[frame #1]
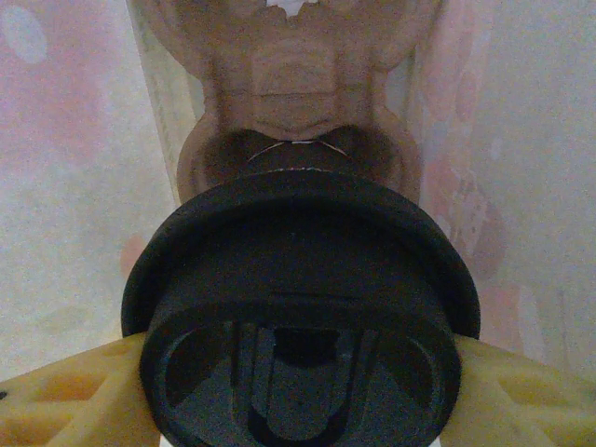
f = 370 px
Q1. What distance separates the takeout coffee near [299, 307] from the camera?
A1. It's about 60 mm away.

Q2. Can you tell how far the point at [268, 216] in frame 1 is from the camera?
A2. Around 75 mm.

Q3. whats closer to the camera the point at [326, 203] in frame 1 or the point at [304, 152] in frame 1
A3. Should be the point at [326, 203] in frame 1.

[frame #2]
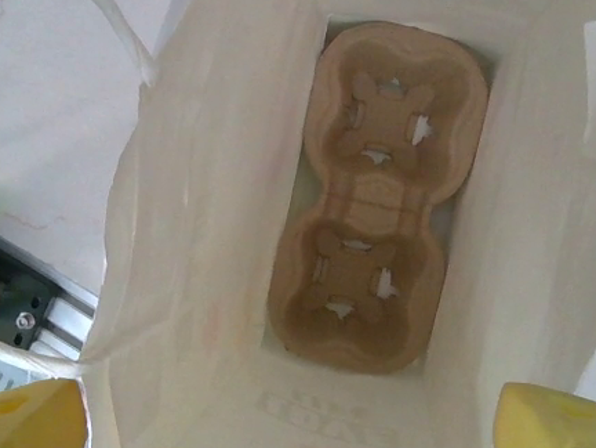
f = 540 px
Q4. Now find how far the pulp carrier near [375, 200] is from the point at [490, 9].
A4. Roughly 127 mm.

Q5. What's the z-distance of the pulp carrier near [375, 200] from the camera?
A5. Approximately 338 mm.

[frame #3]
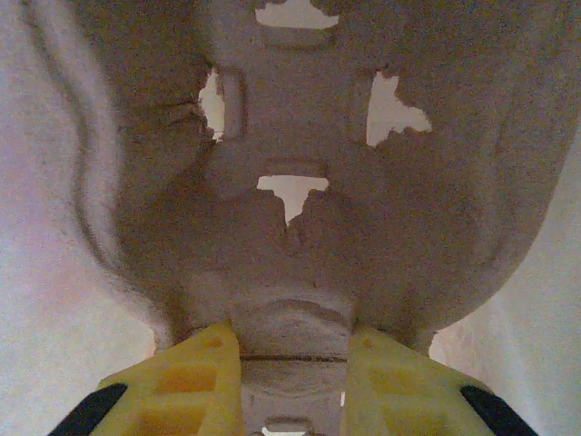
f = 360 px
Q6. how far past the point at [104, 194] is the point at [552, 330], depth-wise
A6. Around 137 mm deeper.

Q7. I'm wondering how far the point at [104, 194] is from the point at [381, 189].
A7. About 69 mm, straight-line.

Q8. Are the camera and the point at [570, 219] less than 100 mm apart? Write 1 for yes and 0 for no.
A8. 0

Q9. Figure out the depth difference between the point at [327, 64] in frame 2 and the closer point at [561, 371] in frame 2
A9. That's about 184 mm.

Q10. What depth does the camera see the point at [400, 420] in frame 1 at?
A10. Close to 78 mm.

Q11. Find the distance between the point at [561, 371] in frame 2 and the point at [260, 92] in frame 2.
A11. Approximately 164 mm.

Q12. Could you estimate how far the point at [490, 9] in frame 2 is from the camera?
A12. It's about 259 mm away.

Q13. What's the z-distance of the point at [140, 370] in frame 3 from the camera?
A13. Somewhere near 69 mm.

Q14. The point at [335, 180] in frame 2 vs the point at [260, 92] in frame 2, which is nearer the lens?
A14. Should be the point at [260, 92] in frame 2.

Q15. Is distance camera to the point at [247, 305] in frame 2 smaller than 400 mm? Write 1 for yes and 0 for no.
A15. 1

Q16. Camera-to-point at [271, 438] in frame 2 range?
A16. Roughly 247 mm from the viewpoint.

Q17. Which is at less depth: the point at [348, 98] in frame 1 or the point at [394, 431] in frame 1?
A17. The closer one is the point at [394, 431] in frame 1.

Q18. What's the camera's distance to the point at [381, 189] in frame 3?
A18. Close to 99 mm.

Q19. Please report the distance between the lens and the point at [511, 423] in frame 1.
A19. It's 61 mm away.

